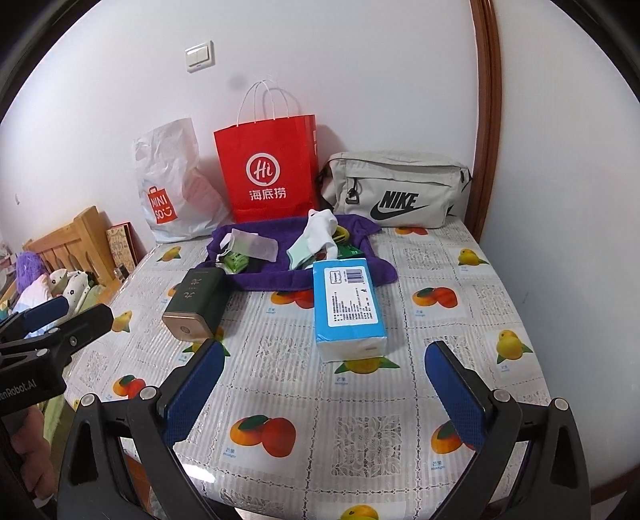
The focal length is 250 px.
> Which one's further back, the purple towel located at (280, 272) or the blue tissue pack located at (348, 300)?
The purple towel.
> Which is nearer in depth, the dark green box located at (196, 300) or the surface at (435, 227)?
The dark green box located at (196, 300).
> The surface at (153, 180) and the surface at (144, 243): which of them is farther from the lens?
The surface at (144, 243).
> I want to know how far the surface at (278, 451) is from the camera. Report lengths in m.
0.228 m.
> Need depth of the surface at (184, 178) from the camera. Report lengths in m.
0.489 m.
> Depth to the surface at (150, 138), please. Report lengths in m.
0.404 m.
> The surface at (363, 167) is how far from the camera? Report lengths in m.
0.533 m.
